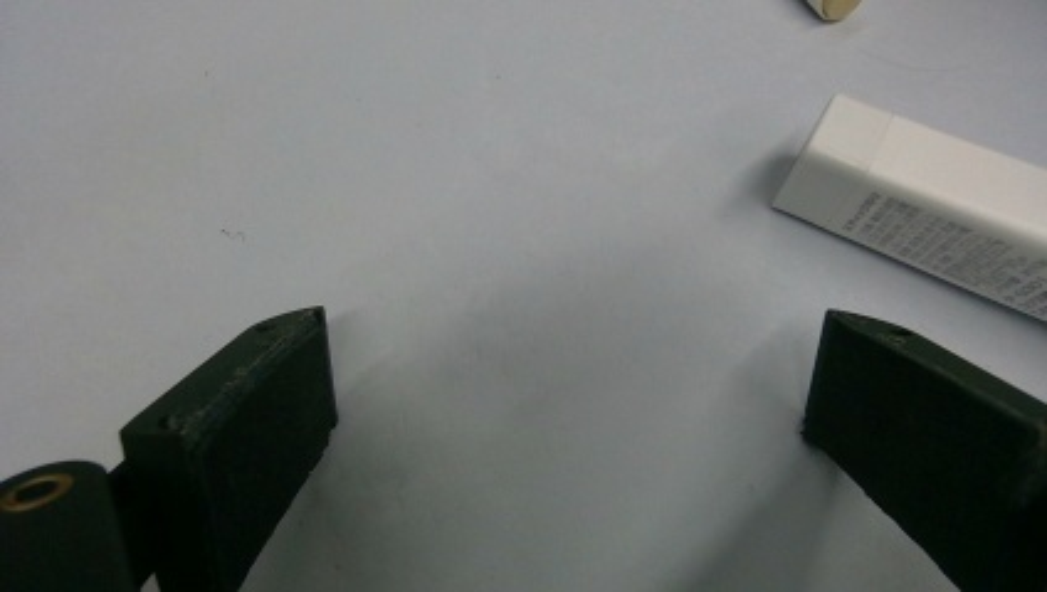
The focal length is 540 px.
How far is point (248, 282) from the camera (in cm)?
11.4
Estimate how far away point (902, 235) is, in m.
0.11
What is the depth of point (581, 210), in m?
0.12
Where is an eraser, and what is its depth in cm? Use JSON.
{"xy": [922, 203], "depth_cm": 10.0}
